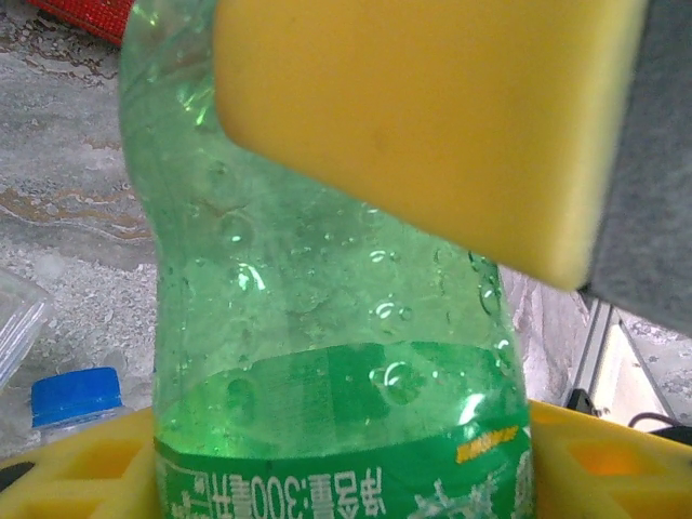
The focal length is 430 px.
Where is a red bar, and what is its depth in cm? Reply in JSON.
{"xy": [92, 16], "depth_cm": 21.6}
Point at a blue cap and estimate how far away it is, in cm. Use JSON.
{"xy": [75, 395], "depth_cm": 15.8}
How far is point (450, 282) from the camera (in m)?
0.06
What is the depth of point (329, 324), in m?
0.06
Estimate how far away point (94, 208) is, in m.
0.22
